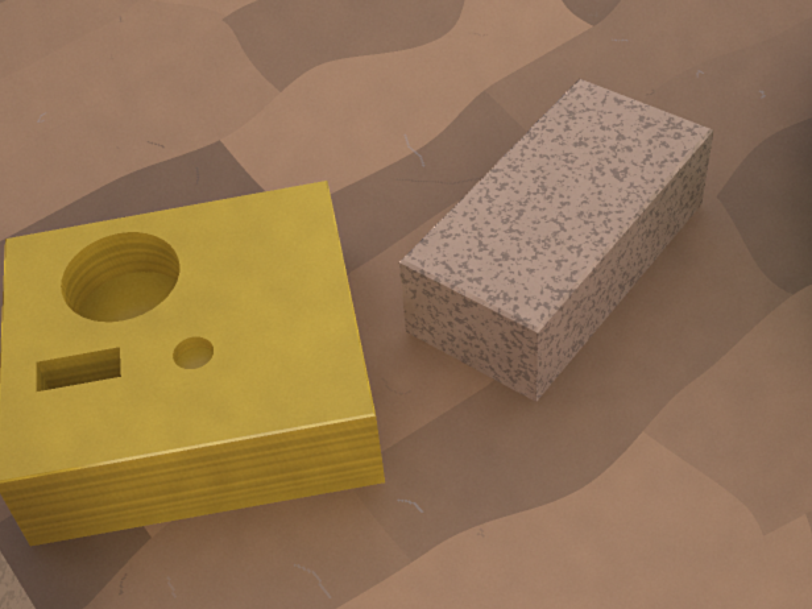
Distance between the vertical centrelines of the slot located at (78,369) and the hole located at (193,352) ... 2.8 cm
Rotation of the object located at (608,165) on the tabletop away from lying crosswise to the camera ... 53°
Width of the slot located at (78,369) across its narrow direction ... 0.9 cm
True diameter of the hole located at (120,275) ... 3.1 cm
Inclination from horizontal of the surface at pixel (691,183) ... 90°
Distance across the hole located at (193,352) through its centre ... 1.0 cm
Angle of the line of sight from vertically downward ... 41°
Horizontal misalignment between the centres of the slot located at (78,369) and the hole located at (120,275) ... 3.1 cm
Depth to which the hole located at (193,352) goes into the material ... 0.4 cm
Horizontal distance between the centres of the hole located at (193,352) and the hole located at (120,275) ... 3.4 cm
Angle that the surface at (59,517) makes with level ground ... 90°
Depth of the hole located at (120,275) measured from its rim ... 1.6 cm
